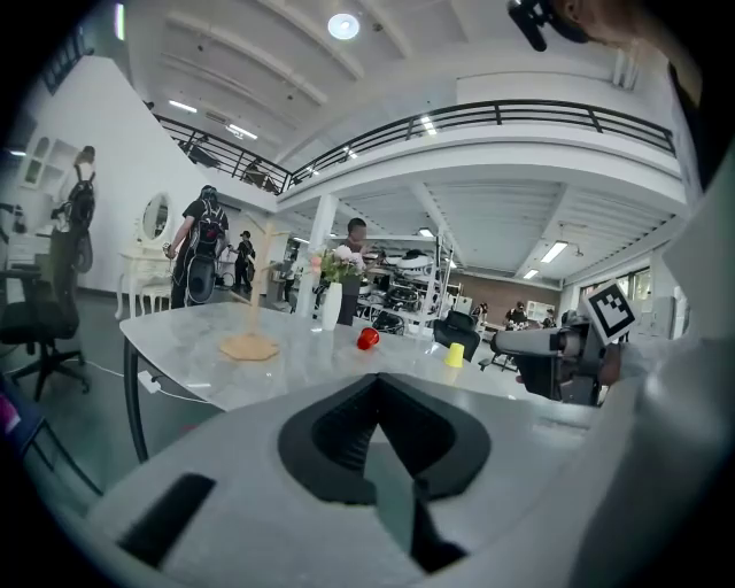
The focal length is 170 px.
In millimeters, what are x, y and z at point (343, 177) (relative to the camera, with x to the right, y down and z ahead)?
(-485, -1866, 2549)

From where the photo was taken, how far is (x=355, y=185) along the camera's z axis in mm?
2388

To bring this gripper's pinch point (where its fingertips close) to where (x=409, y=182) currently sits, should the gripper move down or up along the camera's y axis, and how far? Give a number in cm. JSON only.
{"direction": "up", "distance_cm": 148.3}

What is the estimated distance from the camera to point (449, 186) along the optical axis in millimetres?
2199

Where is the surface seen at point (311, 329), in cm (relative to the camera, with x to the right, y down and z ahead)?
(-26.3, 16.7, 70.7)

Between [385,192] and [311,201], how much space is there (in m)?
1.579

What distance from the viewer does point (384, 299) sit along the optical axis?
82.71 inches

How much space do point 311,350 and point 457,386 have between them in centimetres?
44.9

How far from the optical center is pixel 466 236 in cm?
370.3

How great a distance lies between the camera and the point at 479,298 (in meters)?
4.833

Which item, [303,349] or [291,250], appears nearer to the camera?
[303,349]

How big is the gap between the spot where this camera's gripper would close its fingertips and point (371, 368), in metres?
0.410

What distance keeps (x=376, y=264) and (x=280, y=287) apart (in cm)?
410.6

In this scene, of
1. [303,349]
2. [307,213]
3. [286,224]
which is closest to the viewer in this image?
[303,349]

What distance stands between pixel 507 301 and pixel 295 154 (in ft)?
27.882

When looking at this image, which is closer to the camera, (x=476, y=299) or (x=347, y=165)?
(x=347, y=165)

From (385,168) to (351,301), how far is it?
1827 millimetres

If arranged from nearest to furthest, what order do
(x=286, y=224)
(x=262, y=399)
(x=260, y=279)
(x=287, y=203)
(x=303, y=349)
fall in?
(x=262, y=399)
(x=260, y=279)
(x=303, y=349)
(x=287, y=203)
(x=286, y=224)

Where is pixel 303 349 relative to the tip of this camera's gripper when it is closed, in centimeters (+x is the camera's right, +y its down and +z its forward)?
(-22.1, 13.0, 38.4)

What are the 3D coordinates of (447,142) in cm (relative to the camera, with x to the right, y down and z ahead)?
(81.0, -161.5, 147.0)

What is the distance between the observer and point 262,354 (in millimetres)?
385

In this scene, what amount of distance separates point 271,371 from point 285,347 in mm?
143

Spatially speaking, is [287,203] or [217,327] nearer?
[217,327]

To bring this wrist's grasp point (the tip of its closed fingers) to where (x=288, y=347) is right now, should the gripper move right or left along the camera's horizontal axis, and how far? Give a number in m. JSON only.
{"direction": "left", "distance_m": 0.264}

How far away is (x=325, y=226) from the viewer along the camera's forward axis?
2.853 meters

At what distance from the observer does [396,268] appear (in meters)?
1.821

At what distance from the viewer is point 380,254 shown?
1.829m
